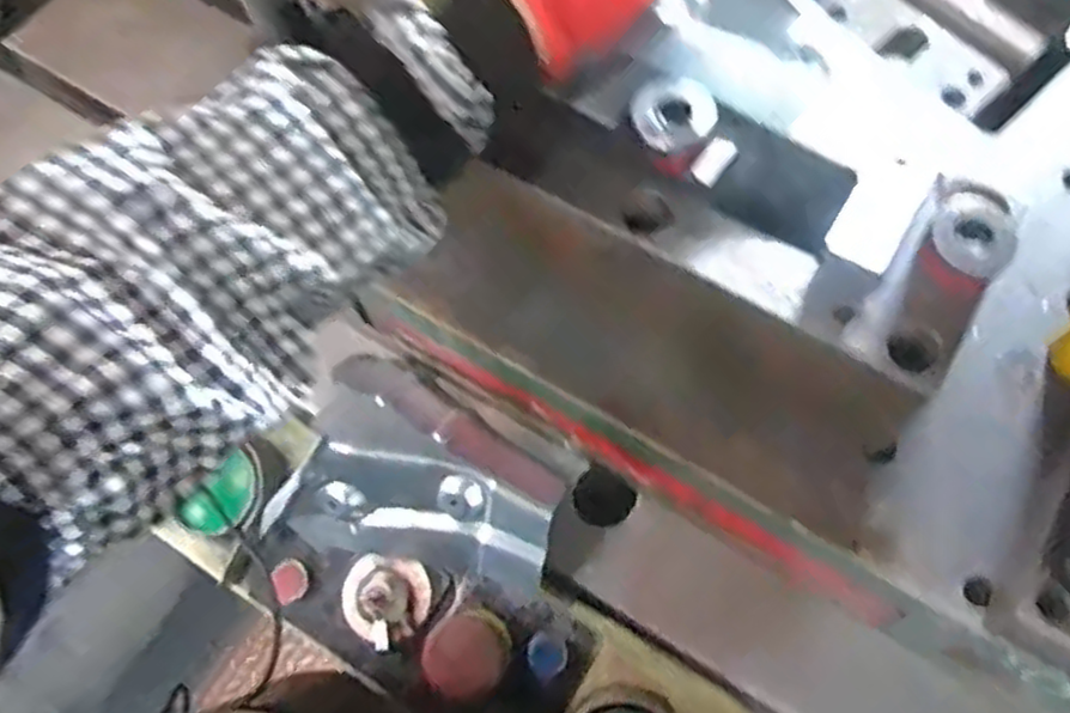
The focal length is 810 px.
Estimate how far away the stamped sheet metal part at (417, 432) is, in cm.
60.8
